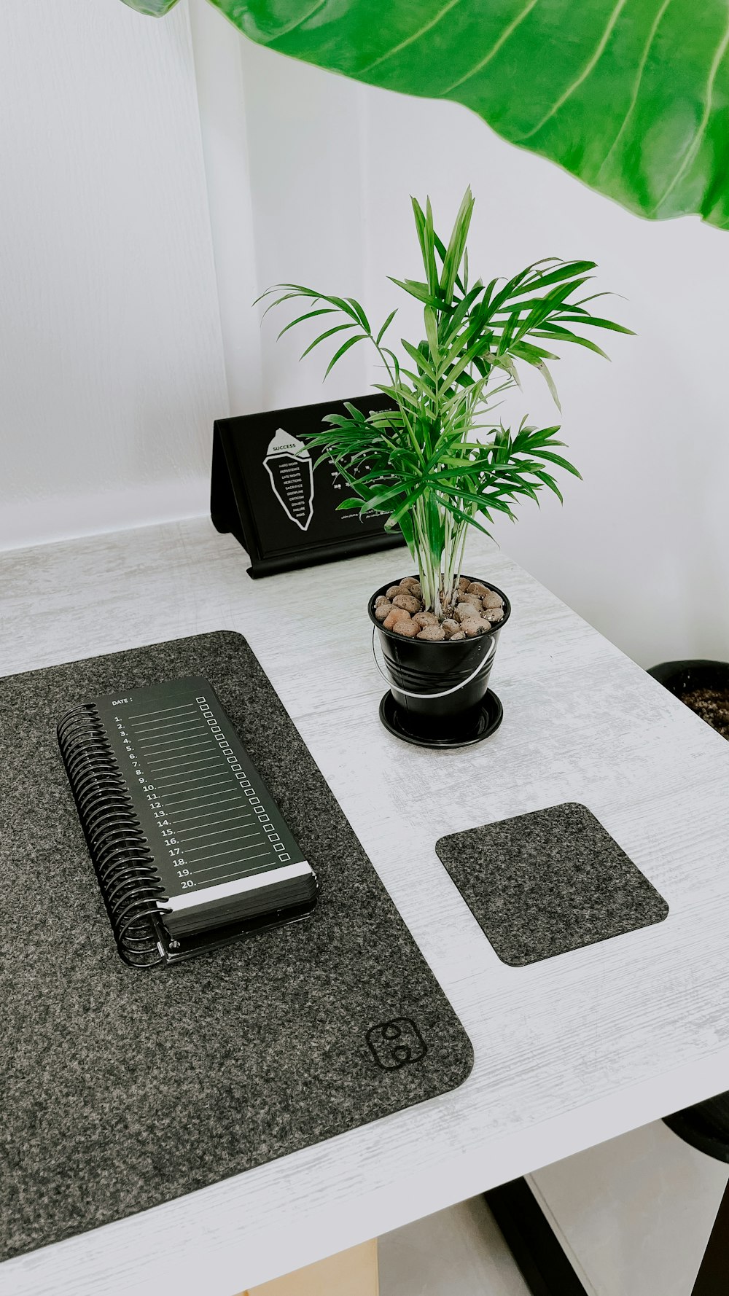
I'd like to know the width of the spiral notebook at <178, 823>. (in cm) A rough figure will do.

9 cm

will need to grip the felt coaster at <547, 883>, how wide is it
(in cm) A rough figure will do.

8 cm

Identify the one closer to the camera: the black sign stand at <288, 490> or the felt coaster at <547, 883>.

The felt coaster

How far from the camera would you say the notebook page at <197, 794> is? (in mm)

664 mm

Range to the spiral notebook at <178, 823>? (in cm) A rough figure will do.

64 cm

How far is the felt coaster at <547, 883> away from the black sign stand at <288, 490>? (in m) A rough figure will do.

0.39 m

